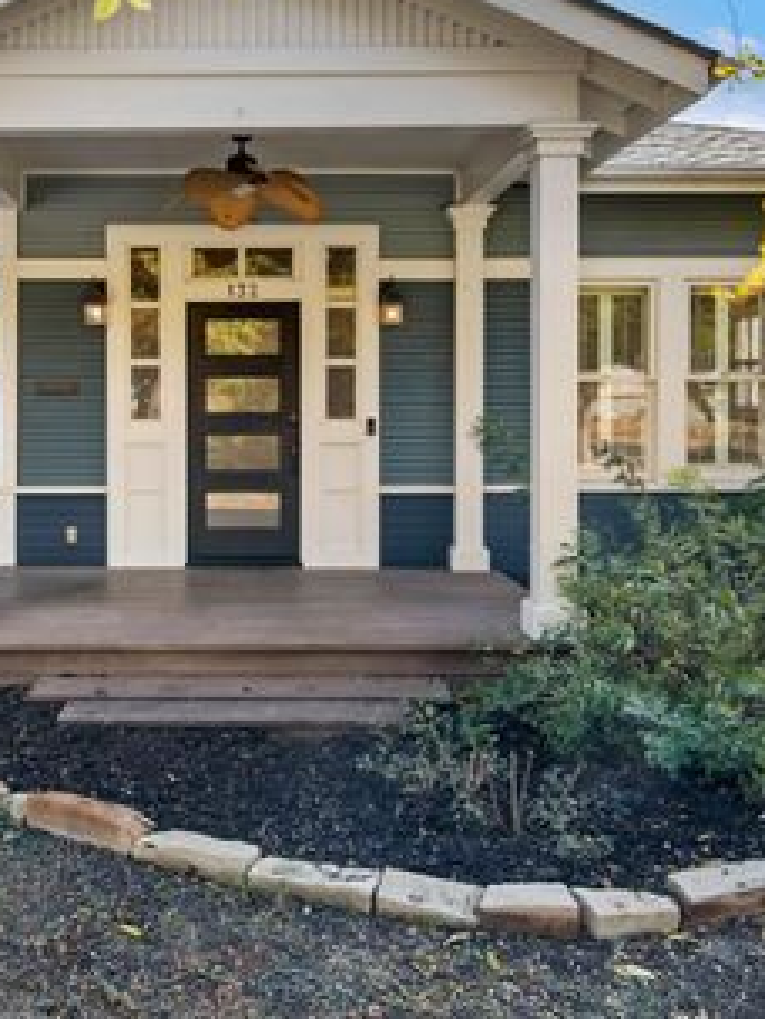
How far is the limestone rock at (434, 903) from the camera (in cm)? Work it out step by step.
Opposite edges: (376, 889), (476, 910)
Actual size ≈ 29.2 cm
Size in the image = √((476 − 376)² + (910 − 889)²) = 102 px
Focal length ≈ 1000 px
Depth = focal length × actual size / size in the image = 1000 × 29.2 / 102 = 286.3 cm
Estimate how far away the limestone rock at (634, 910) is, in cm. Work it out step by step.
Opposite edges: (581, 914), (681, 914)
Actual size ≈ 28.1 cm
Size in the image = 681 − 581 = 100 px
Depth = focal length × actual size / size in the image = 1000 × 28.1 / 100 = 281.0 cm
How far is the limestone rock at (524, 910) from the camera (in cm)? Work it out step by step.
Opposite edges: (478, 904), (582, 917)
Actual size ≈ 29.4 cm
Size in the image = √((582 − 478)² + (917 − 904)²) = 105 px
Depth = focal length × actual size / size in the image = 1000 × 29.4 / 105 = 280.0 cm
